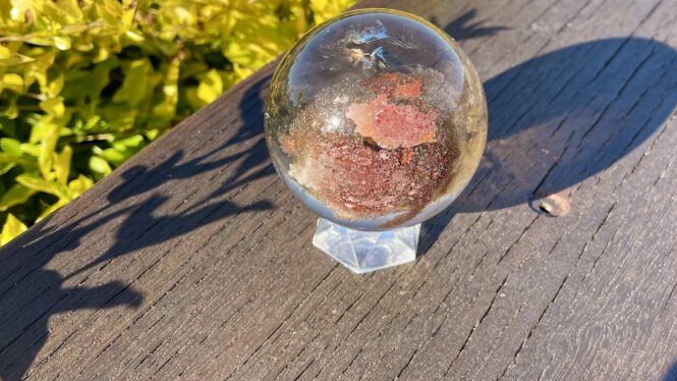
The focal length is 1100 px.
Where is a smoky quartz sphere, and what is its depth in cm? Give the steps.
Pixel: (377, 119)
Opposite edges: (265, 111), (487, 127)
Span in the image = sqrt((487 - 265)^2 + (127 - 111)^2) = 223 px
Physical span: about 6.4 cm
Distance = focal length * physical span / span in the image = 1100 * 6.4 / 223 = 31.6 cm
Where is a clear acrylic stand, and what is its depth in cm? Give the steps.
Pixel: (367, 246)
Opposite edges: (313, 241), (416, 250)
Span in the image = sqrt((416 - 313)^2 + (250 - 241)^2) = 103 px
Physical span: about 3.3 cm
Distance = focal length * physical span / span in the image = 1100 * 3.3 / 103 = 35.2 cm
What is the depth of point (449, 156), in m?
0.318
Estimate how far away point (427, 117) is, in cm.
31.1
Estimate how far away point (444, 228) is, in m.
0.364
